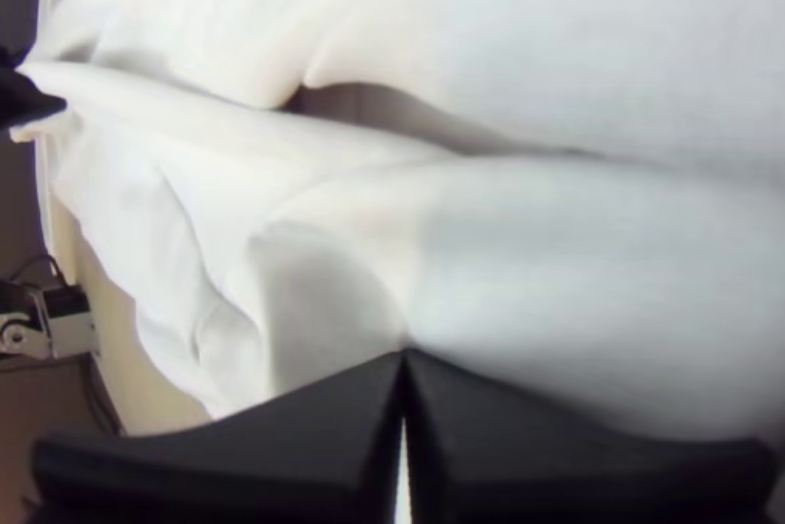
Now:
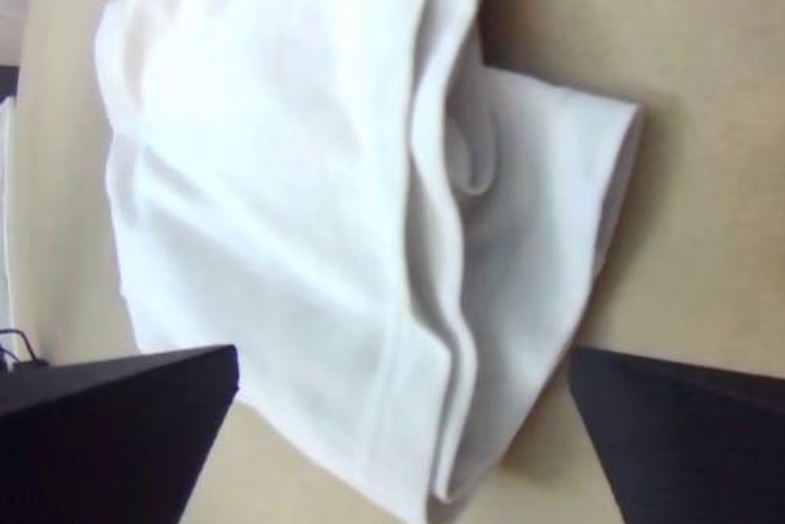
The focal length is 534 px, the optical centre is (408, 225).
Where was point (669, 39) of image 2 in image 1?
out of view
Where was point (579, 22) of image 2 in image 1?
out of view
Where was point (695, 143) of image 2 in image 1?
out of view
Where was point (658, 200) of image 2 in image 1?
out of view
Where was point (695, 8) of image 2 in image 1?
out of view
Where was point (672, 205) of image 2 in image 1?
out of view
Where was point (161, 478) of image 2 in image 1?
on the gripper
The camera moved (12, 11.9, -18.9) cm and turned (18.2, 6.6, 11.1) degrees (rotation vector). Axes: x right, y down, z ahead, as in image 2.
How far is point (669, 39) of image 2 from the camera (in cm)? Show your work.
Match in image 1: out of view, so can't triangulate
Depth: about 13.9 cm
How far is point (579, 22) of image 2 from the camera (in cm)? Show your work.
Match in image 1: out of view, so can't triangulate
Depth: about 15.6 cm
